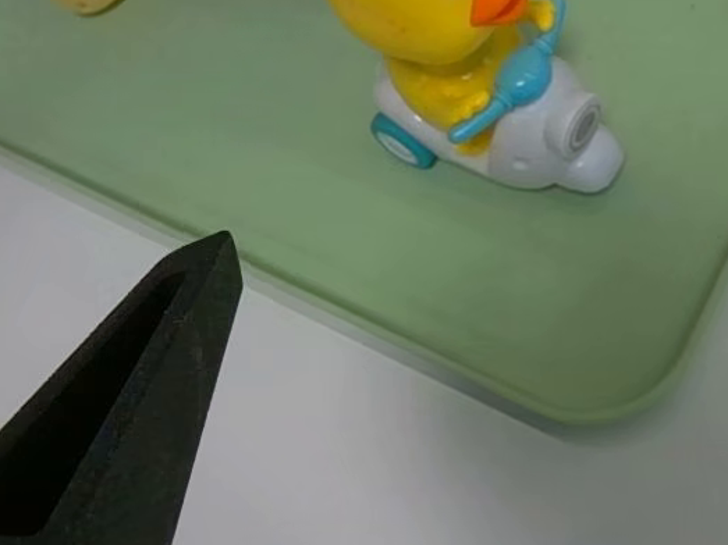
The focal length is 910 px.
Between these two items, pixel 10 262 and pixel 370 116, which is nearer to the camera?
pixel 370 116

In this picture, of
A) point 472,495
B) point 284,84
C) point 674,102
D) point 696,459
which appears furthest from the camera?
point 284,84

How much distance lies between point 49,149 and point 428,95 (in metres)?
0.191

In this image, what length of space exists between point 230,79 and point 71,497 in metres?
0.312

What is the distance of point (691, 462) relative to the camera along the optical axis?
0.253 metres

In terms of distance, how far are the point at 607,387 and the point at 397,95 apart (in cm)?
11.6

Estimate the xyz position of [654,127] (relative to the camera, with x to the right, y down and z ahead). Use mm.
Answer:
(98, -49, 296)

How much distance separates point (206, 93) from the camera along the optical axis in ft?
1.233

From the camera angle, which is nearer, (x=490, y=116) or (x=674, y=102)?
(x=490, y=116)

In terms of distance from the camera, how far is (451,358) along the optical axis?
29.3cm

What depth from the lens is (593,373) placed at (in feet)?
0.895

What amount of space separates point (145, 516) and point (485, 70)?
0.196 m

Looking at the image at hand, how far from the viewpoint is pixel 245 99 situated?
368 millimetres

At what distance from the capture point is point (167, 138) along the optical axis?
37.5 centimetres

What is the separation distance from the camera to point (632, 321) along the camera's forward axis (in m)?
0.274

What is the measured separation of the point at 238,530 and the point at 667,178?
18.1cm

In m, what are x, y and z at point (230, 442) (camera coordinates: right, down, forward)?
(-0.044, 0.058, 0.314)

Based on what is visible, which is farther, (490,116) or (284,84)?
(284,84)

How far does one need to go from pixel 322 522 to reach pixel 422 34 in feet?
0.505

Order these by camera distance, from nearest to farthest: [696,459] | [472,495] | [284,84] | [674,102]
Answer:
1. [696,459]
2. [472,495]
3. [674,102]
4. [284,84]

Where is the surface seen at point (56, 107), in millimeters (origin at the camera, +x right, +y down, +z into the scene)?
(-127, -69, 404)

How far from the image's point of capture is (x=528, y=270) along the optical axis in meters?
0.294

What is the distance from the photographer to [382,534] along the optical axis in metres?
0.281
